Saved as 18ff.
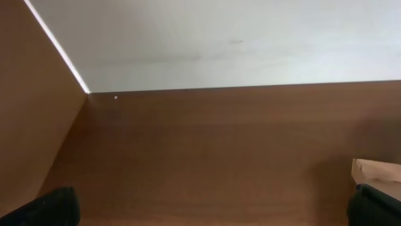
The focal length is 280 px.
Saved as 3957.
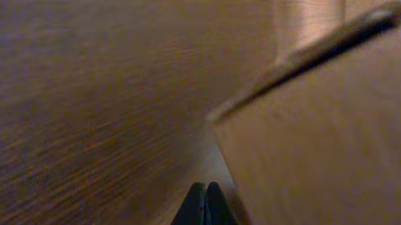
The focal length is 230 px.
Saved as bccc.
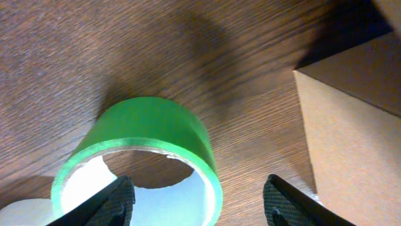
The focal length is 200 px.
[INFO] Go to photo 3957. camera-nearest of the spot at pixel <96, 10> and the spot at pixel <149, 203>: the spot at pixel <96, 10>
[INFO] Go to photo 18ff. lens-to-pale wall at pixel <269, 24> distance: 28.1 inches
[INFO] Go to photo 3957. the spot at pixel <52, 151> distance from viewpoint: 2.8 inches
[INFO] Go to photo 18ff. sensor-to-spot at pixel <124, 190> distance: 28.0 inches
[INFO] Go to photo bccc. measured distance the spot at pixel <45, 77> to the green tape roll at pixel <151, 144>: 3.6 inches
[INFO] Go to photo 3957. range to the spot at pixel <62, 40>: 2.8 inches
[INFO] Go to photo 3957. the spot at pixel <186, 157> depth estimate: 4.7 inches
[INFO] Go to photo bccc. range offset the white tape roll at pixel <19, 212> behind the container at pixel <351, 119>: 2.6 inches
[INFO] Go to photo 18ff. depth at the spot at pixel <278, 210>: 24.1 inches
